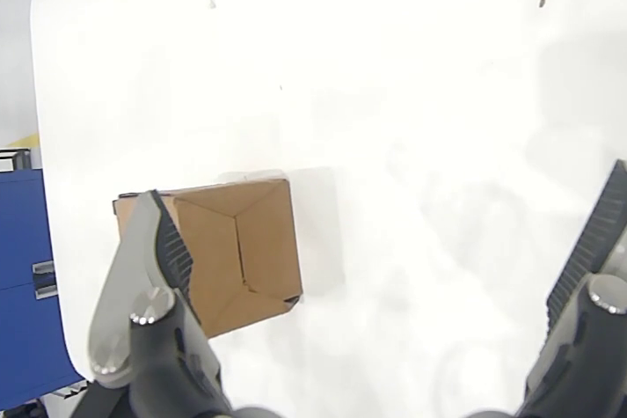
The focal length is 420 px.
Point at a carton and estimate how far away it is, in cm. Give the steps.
Location: (247, 249)
Edge pixels: (223, 185), (260, 320)
Apparent size = √((260 − 223)² + (320 − 185)²) = 140 px
Real size ≈ 8.8 cm
Distance = focal length × real size / apparent size = 420 × 8.8 / 140 = 26.4 cm
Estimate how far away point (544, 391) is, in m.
0.070
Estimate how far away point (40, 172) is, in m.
1.079
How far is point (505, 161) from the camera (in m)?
0.195
